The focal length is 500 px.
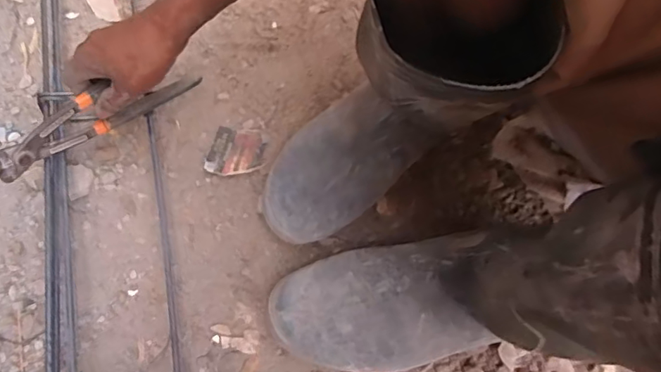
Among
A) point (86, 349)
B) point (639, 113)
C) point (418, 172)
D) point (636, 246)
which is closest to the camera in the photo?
point (636, 246)

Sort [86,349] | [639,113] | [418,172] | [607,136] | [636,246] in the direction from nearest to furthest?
[636,246], [639,113], [607,136], [86,349], [418,172]

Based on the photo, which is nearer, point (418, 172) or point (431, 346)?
point (431, 346)

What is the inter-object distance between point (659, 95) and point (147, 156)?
45.5cm

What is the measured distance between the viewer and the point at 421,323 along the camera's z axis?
0.480 meters

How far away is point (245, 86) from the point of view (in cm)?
59.6

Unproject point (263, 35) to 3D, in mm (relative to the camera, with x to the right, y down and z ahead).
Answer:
(-88, -196, 635)

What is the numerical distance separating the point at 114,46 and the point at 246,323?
289mm

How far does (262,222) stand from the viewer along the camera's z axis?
1.769ft

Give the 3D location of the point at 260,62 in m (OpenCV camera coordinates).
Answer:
(-0.089, -0.155, 0.619)

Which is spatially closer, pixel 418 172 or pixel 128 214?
pixel 128 214

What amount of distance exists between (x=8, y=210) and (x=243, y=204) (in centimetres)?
24.8

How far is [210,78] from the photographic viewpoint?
1.944 ft

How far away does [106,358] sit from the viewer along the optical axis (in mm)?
459

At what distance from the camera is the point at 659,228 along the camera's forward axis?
235 mm

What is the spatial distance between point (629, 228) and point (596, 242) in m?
0.027

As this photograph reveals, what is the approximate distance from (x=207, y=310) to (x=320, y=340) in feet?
0.396

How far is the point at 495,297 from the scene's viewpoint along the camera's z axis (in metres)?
0.355

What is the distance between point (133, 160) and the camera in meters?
0.536

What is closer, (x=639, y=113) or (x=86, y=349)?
(x=639, y=113)

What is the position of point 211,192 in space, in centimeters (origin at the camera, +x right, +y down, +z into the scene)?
(-13.2, 0.7, 54.0)

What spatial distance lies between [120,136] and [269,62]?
0.206 m

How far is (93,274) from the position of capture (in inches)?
19.03
